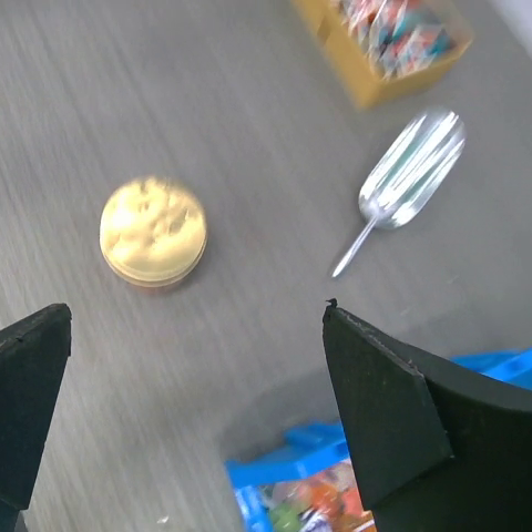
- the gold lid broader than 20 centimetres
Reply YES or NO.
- NO
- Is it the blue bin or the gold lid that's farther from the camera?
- the gold lid
